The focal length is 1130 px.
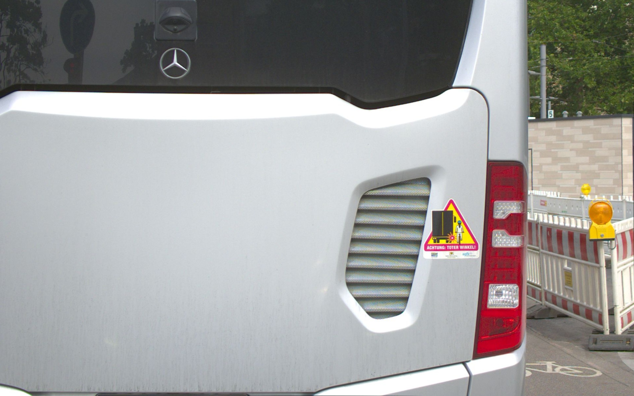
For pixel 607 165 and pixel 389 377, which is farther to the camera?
pixel 607 165

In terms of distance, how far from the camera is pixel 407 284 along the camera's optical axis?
3.87m

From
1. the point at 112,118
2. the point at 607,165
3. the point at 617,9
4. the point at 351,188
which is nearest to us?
the point at 112,118

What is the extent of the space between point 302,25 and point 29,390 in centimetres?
153

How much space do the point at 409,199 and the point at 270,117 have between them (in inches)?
21.9

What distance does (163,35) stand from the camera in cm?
373

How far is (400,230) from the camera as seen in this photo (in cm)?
390

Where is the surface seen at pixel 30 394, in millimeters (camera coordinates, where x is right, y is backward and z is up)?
(-952, -3787, -667)

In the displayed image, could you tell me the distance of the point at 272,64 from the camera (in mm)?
3843

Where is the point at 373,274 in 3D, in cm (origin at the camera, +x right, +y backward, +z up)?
(20, -386, -27)

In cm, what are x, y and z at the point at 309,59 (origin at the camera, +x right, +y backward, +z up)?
(-2, -380, 45)

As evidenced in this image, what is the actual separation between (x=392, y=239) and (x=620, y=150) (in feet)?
80.8

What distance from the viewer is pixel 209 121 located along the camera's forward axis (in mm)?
3806

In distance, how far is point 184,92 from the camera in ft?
12.6

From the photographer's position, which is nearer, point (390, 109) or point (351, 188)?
point (390, 109)

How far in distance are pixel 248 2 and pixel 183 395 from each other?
1.33 m

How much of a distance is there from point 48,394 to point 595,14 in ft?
240

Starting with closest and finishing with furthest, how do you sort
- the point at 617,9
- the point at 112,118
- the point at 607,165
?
the point at 112,118, the point at 607,165, the point at 617,9

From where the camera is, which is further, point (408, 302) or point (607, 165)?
point (607, 165)

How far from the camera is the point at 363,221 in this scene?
3833 mm

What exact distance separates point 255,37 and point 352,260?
2.68 feet

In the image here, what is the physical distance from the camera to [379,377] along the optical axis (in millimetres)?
3834

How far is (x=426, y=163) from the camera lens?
383 cm
